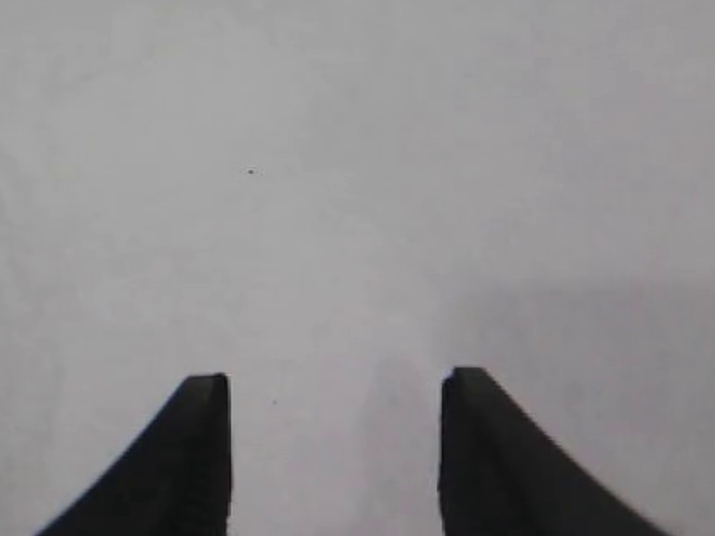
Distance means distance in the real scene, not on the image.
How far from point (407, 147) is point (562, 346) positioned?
0.081 m

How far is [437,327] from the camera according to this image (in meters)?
0.228

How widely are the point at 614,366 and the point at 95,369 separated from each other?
0.454 feet

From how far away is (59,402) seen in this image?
0.231 m

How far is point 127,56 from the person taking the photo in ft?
1.008

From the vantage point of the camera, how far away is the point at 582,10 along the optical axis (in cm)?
28.8

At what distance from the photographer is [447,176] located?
25.6cm

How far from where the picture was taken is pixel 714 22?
10.83 inches

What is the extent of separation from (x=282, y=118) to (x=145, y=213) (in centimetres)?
5.5

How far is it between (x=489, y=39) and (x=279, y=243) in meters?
0.106

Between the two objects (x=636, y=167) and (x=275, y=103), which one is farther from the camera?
(x=275, y=103)

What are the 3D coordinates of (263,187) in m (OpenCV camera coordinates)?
(-0.030, -0.025, 0.263)

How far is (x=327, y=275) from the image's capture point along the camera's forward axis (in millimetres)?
242

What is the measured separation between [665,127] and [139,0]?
0.672 ft

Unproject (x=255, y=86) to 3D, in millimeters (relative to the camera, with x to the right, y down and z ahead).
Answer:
(-36, -64, 289)

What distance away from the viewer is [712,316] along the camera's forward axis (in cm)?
22.0

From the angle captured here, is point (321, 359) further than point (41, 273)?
No

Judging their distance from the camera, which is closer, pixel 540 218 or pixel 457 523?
pixel 457 523

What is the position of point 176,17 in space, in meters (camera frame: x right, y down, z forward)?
(-0.071, -0.097, 0.316)

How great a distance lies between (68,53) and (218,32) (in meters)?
0.059

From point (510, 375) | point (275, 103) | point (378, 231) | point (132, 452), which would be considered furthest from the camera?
point (275, 103)

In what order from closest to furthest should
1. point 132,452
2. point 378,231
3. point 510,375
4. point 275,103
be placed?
point 132,452, point 510,375, point 378,231, point 275,103

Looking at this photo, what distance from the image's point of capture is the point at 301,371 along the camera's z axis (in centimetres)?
22.6
